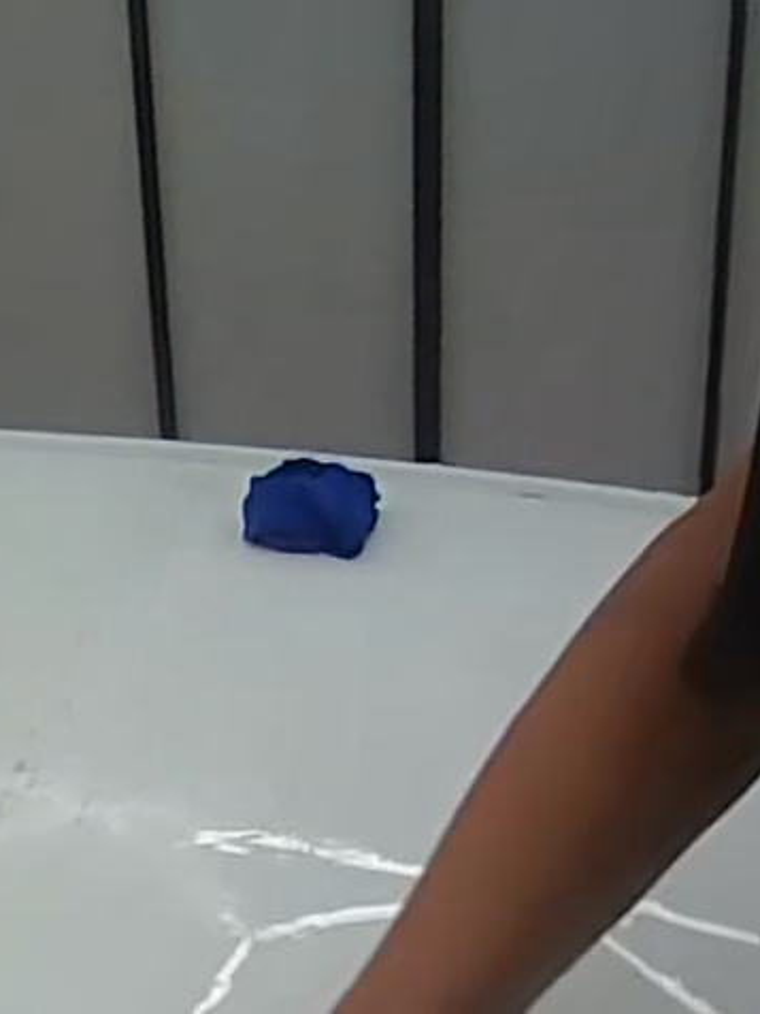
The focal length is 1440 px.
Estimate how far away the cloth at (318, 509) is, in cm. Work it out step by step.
Edge pixels: (241, 508), (378, 508)
Physical size ~ 9.3 cm
Size in the image = 378 - 241 = 137 px
Distance = focal length * physical size / size in the image = 1440 * 9.3 / 137 = 97.8 cm
